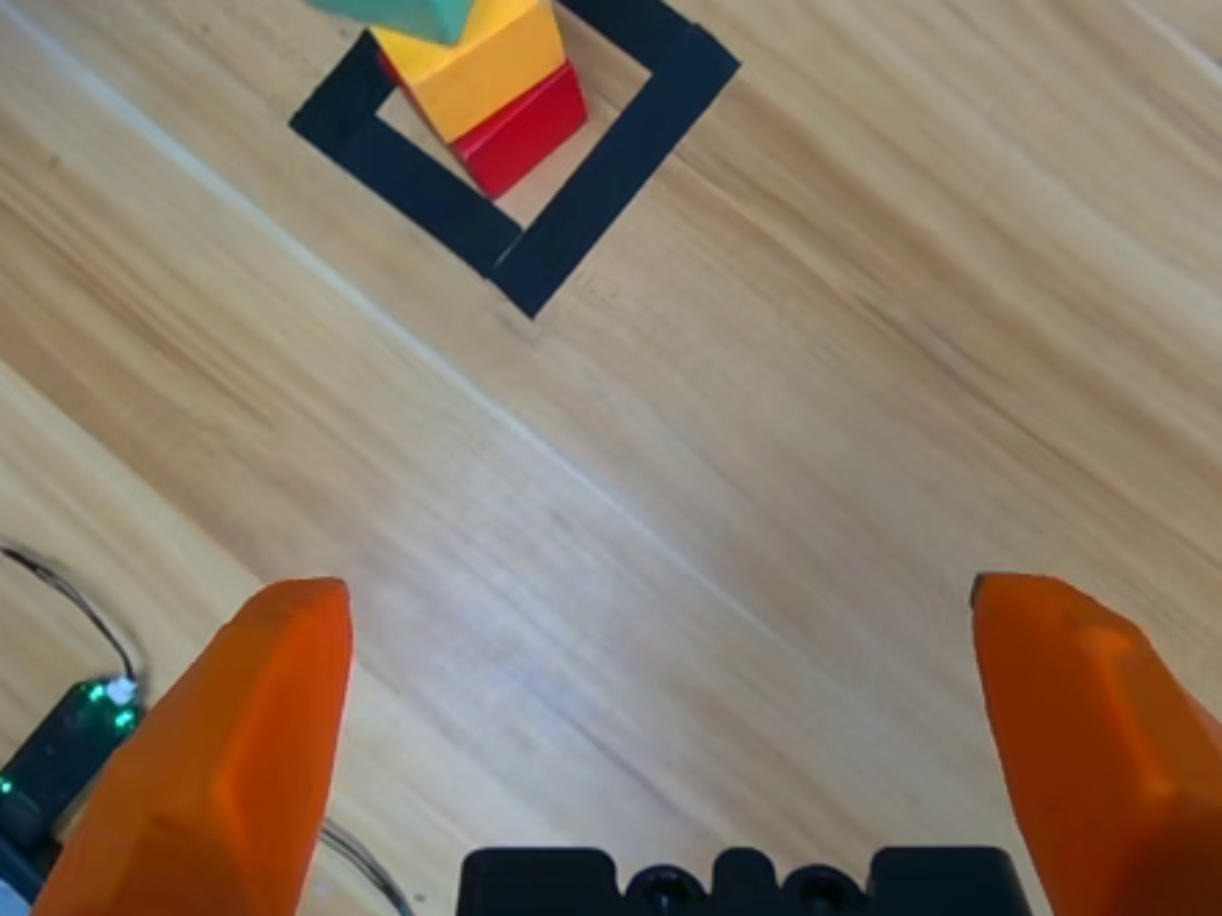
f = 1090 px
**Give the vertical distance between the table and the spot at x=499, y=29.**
7.8 cm

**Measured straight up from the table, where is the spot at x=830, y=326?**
0.0 cm

